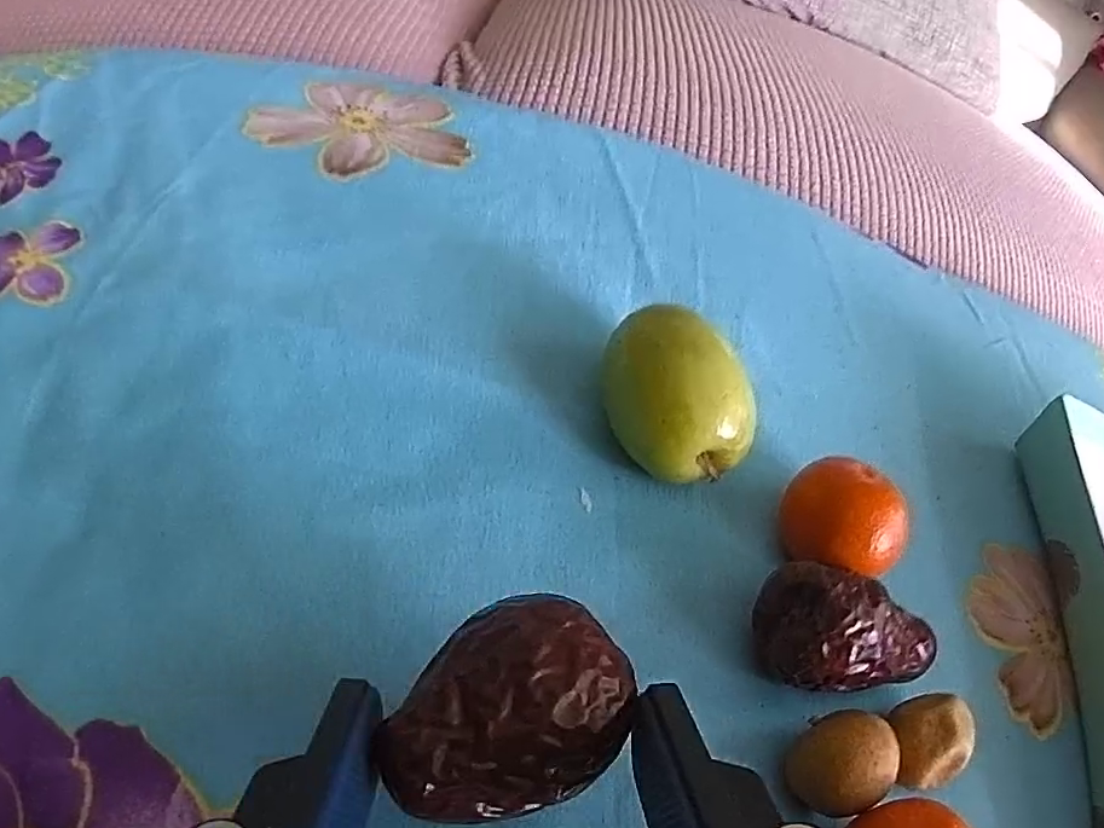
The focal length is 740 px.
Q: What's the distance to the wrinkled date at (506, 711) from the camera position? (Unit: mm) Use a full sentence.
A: The wrinkled date at (506, 711) lies at roughly 109 millimetres from the camera.
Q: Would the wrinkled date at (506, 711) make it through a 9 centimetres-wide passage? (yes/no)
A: Yes.
